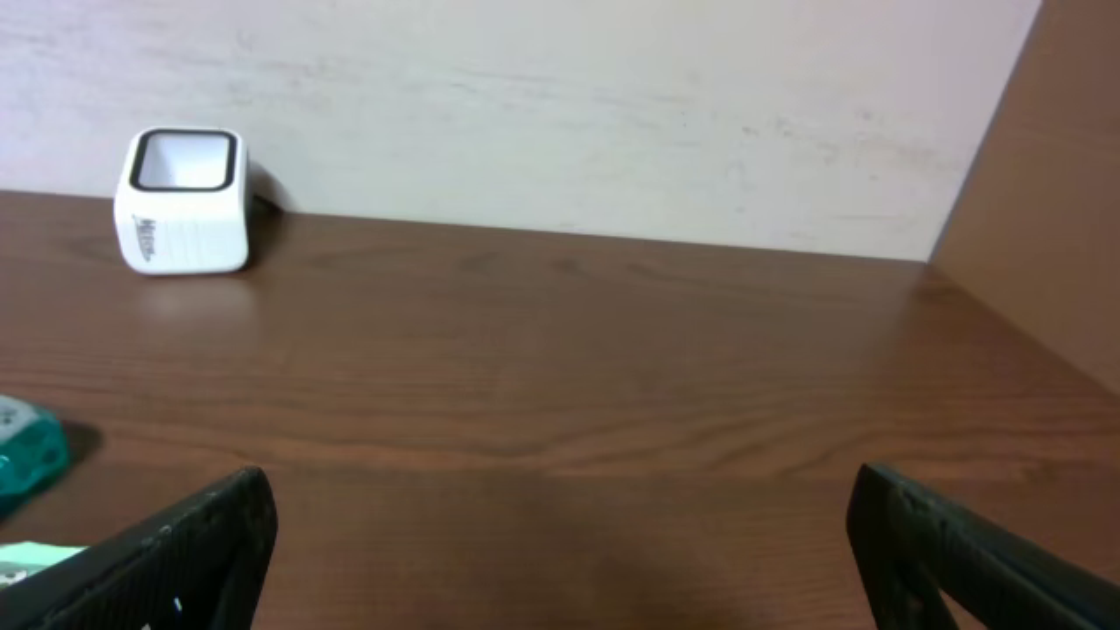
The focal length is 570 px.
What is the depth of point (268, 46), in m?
0.50
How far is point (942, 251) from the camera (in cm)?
65.1
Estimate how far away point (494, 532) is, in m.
0.28
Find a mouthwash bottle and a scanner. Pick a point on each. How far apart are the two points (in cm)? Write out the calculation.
Mouthwash bottle: pixel (27, 443), depth ~ 25.9 cm
Scanner: pixel (181, 200), depth ~ 42.9 cm
Offset across the image ~ 15.2 cm
Depth offset = 42.9 - 25.9 = 17.0 cm
Straight-line distance = sqrt(offset across the image**2 + depth offset**2) = sqrt(15.2**2 + 17.0**2) = 22.8 cm
